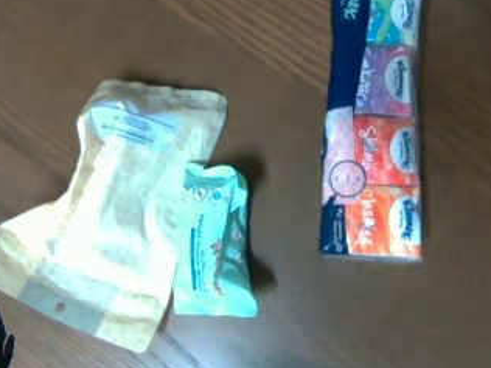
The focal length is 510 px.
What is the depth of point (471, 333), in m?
0.403
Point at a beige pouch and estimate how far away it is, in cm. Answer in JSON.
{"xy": [80, 256], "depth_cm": 42.0}
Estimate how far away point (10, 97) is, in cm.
49.0
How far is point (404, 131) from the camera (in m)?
0.381
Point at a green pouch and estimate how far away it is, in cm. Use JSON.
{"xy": [212, 289], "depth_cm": 39.0}
